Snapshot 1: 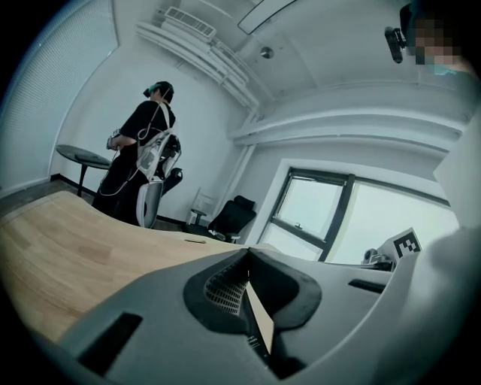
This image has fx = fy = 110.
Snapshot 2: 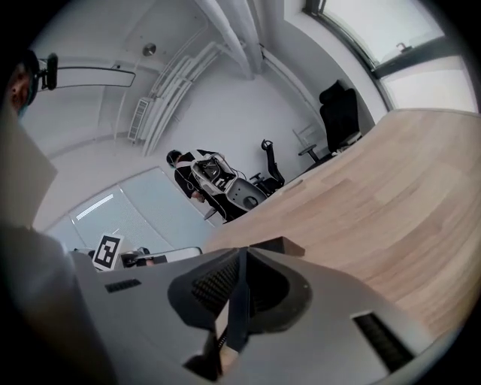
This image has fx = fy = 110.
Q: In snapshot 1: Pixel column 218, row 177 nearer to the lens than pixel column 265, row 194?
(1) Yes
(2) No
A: 2
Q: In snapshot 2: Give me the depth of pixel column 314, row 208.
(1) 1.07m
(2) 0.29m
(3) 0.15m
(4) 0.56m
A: 2
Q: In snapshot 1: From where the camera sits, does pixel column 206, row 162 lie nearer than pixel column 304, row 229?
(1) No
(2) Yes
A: 1
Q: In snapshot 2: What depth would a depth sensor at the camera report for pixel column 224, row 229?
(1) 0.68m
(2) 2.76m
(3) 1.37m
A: 1
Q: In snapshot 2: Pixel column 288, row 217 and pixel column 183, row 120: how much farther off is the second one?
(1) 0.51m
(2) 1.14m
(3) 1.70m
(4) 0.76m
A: 3
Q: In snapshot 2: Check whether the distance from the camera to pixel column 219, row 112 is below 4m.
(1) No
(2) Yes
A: 2
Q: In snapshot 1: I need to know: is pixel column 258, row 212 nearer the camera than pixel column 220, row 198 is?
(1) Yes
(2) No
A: 1
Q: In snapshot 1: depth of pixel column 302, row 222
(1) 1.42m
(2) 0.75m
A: 1
